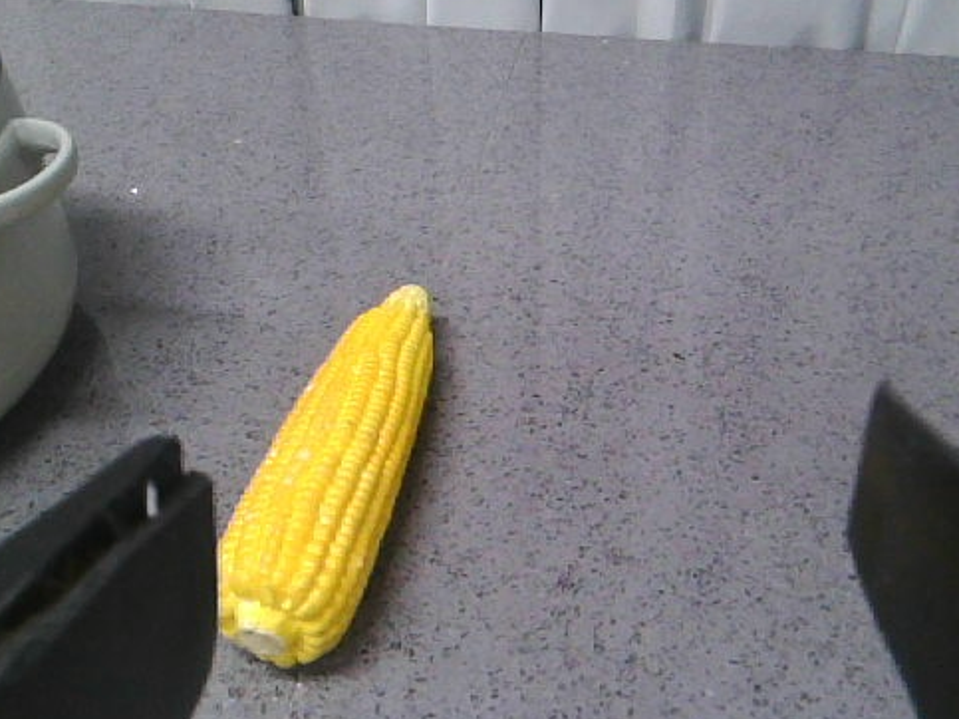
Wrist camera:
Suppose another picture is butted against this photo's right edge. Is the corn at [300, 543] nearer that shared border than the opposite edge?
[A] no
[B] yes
[A]
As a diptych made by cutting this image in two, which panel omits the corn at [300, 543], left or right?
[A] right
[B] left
[A]
